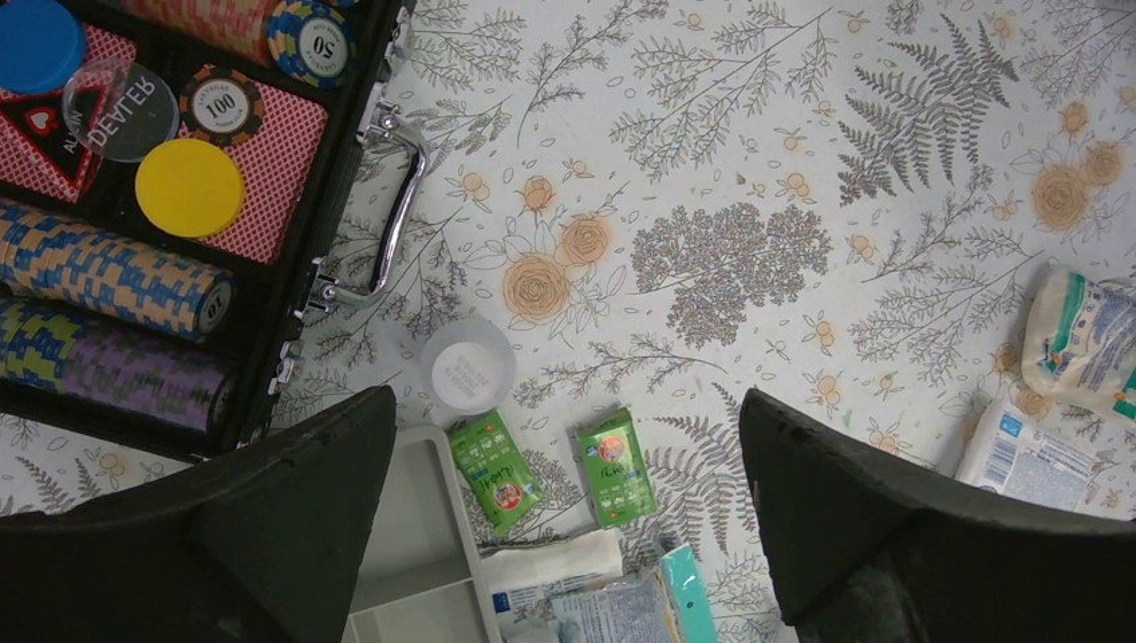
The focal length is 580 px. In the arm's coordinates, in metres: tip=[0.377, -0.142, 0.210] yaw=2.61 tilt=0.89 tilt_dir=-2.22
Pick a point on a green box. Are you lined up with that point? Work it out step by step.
Green box: pixel (624, 503)
Going straight down, the gripper lands at: (517, 362)
Gap right in the image: about 0.062 m
Gap up in the image: about -0.082 m
Image right, in the arm's axes = (cos(yaw), sin(yaw)) = (cos(2.61), sin(2.61)) = (-0.862, 0.507)
Image up, in the arm's axes = (-sin(yaw), cos(yaw)) = (-0.507, -0.862)
Move = gap right * image right + gap up * image up = 0.062 * (-0.862, 0.507) + (-0.082) * (-0.507, -0.862) = (-0.012, 0.102) m
New position = tip + move = (0.377, -0.142) + (-0.012, 0.102) = (0.365, -0.040) m
Distance to move = sqrt((-0.012)^2 + 0.102^2) = 0.103 m
Lined up (within 0.02 m)? 0.103 >= 0.02, so no
